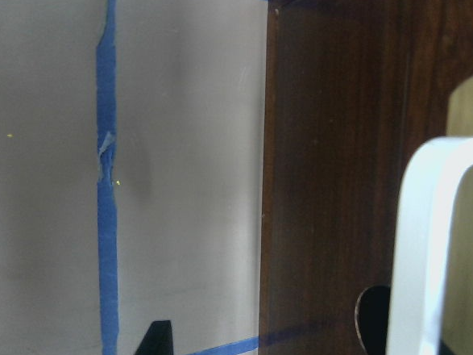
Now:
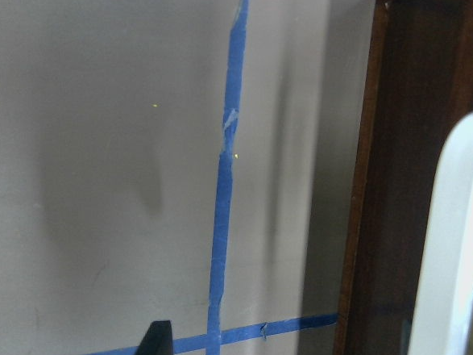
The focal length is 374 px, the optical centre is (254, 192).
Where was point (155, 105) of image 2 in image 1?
[9, 135]
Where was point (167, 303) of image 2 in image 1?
[49, 350]
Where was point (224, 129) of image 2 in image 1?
[99, 155]
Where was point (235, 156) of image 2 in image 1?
[117, 182]
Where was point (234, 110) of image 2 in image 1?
[109, 133]
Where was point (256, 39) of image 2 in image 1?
[129, 54]
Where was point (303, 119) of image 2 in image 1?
[195, 137]
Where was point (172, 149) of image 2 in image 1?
[36, 182]
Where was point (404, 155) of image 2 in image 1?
[300, 170]
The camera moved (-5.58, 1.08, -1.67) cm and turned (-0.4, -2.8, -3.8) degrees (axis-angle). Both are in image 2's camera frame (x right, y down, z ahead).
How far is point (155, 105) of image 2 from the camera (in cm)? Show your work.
Same point in image 1: (9, 135)
Lens distortion: small
With the camera's turn undone = (9, 135) rotated by (0.4, 2.8, 3.8) degrees = (38, 119)
Disparity in x = 38 - 155 = -117 px
Pixels from centre = 38 - 254 = -216 px
Depth = (focal length × move right - pixels from centre × move ahead) / disparity = (374 × (-5.58) - (-216) × (-1.67)) / (-117) = (-2086.92 - 360.72) / (-117) = -2447.64 / (-117) = 20.9 cm
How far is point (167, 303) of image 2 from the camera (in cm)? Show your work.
Same point in image 1: (49, 350)
Lens distortion: small
With the camera's turn undone = (49, 350) rotated by (0.4, 2.8, 3.8) degrees = (63, 330)
Disparity in x = 63 - 167 = -104 px
Pixels from centre = 63 - 254 = -191 px
Depth = (focal length × move right - pixels from centre × move ahead) / disparity = (374 × (-5.58) - (-191) × (-1.67)) / (-104) = (-2086.92 - 318.97) / (-104) = -2405.89 / (-104) = 23.1 cm
